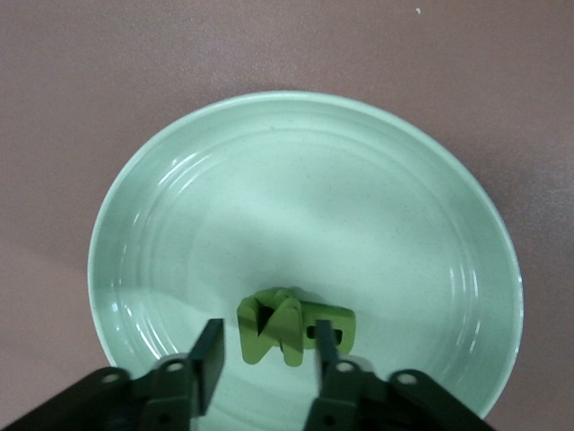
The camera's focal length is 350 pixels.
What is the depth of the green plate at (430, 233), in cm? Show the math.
True size ≈ 19.0 cm
Edges: (88, 275), (512, 244)
Size in the image = √((512 - 88)² + (275 - 244)²) = 425 px
Depth = focal length · true size / size in the image = 350 · 19.0 / 425 = 15.6 cm
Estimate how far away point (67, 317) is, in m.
0.21
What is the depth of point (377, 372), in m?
0.18
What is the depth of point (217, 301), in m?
0.19
